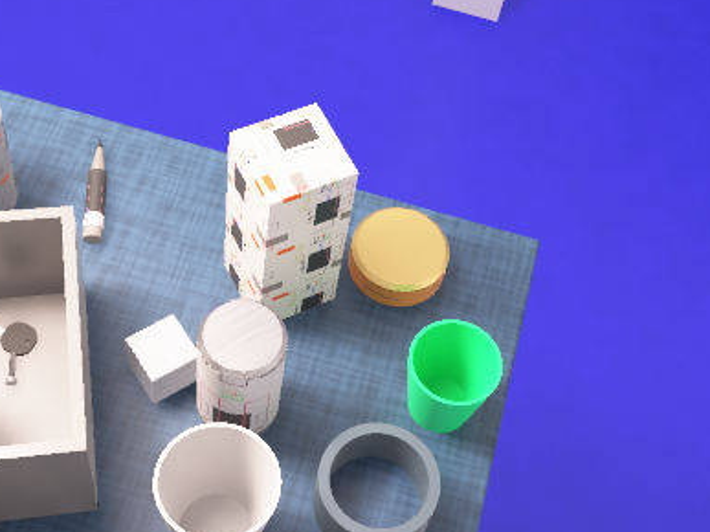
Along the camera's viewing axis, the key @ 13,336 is 1.01 m out.
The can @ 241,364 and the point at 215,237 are 0.22 m apart.
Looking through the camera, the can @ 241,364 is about 0.90 m away.
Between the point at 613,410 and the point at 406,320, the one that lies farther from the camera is the point at 613,410.
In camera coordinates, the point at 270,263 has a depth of 0.96 m.
